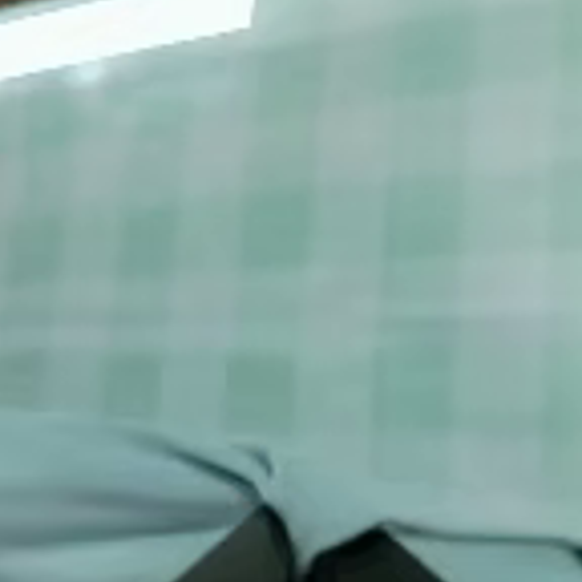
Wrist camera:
How far back from the lens is the surface at (495, 495)?
=> 0.387 metres
Quick one: depth of the surface at (458, 482)?
=> 0.394 metres
Estimate how far from the lens the surface at (543, 466) is.
=> 0.380 metres
